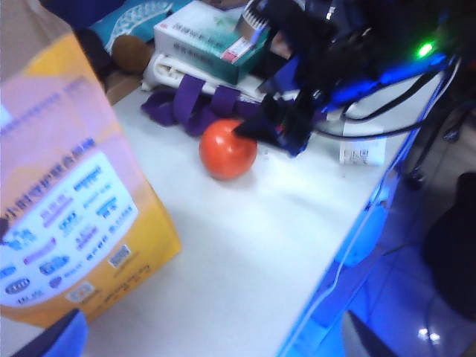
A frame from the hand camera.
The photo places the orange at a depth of 41.8 cm.
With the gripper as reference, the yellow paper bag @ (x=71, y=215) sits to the left.
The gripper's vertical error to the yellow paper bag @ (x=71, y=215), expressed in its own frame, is 5.7 cm down.
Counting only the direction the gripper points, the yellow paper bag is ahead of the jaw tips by 12.9 cm.
